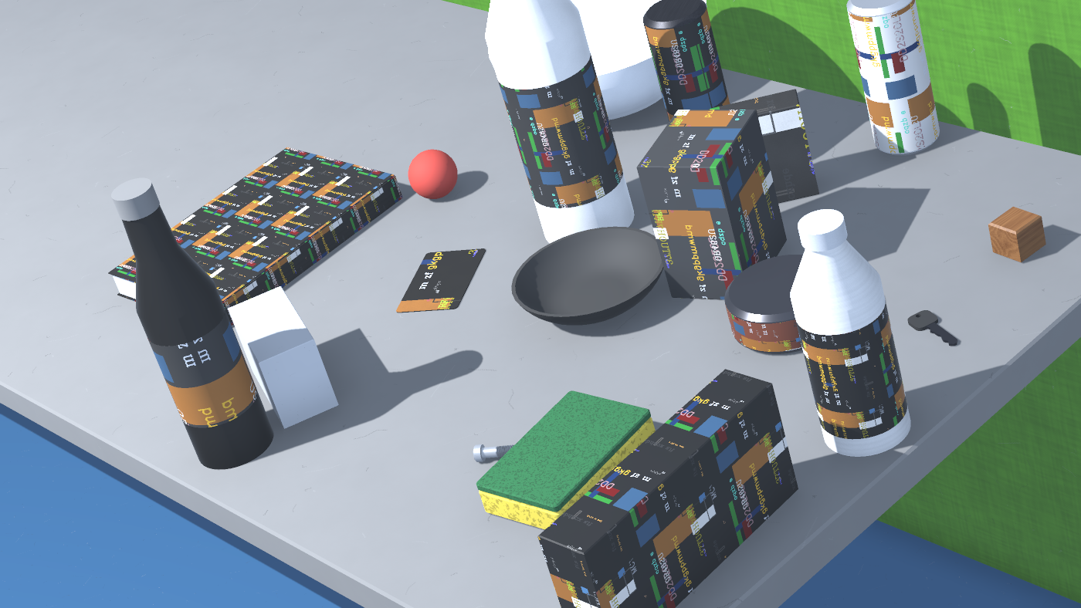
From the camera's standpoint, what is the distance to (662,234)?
67.51 inches

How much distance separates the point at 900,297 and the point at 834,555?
0.843 feet

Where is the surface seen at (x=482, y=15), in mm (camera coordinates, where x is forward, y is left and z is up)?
(2266, 57, 287)

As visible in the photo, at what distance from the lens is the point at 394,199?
6.518ft

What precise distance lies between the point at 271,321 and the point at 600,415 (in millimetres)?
298

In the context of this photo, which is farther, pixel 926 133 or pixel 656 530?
pixel 926 133

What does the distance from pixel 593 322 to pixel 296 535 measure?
0.282 meters

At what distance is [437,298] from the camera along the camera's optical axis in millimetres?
1835

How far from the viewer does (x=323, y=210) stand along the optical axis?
1961mm

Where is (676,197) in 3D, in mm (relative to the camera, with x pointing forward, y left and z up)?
(1687, -101, 79)

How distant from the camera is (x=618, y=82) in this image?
6.354 feet

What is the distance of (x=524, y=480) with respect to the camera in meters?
1.556

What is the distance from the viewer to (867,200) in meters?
1.794

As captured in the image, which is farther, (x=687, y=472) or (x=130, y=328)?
(x=130, y=328)

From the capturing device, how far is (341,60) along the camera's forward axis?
226.4 centimetres

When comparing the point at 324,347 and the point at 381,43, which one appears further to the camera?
the point at 381,43

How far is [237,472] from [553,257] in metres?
0.305
